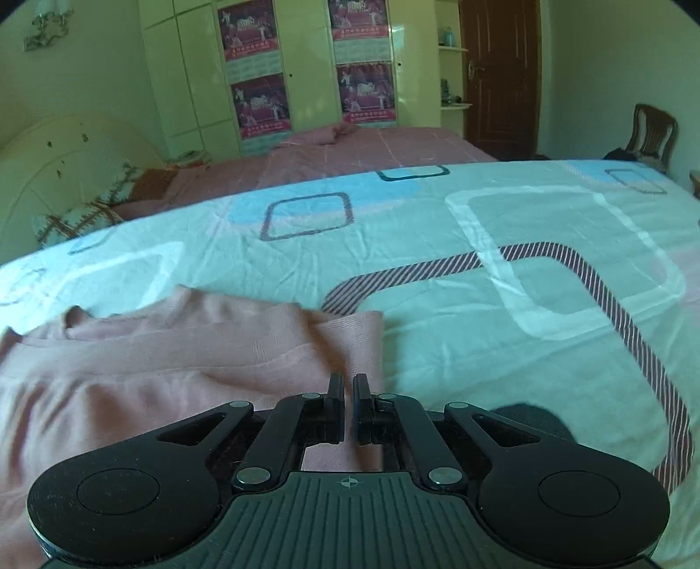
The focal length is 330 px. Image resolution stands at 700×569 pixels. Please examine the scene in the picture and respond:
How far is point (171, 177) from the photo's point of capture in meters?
1.59

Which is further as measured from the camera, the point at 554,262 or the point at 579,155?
the point at 579,155

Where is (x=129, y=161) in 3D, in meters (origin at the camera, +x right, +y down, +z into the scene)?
(-1.354, -0.868, 1.537)

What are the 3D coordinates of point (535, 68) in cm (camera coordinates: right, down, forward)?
(175.9, -221.8, 210.6)

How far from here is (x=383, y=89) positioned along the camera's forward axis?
6.374ft

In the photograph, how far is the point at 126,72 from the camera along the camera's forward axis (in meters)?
1.35

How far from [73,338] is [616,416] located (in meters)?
0.47

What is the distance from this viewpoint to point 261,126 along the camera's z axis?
2054 mm

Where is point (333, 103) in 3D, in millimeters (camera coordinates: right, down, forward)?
(-114, -1399, 1990)

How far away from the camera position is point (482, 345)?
8.15 inches

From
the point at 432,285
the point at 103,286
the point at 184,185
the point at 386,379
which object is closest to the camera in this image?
the point at 386,379

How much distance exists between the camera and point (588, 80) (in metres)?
1.65

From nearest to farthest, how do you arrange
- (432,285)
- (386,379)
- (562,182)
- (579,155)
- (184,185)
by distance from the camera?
(386,379), (432,285), (562,182), (184,185), (579,155)

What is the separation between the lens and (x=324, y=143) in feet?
4.91

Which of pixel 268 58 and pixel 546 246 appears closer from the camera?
pixel 546 246

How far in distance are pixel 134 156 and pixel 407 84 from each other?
1.91 m

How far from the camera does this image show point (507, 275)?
0.25 meters

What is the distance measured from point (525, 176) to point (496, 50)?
2.82 m

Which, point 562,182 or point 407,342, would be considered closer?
point 407,342

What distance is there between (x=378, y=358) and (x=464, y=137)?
2.96 metres

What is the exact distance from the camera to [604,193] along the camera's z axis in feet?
1.15

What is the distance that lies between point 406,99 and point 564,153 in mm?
1636

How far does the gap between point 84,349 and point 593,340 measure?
0.43m
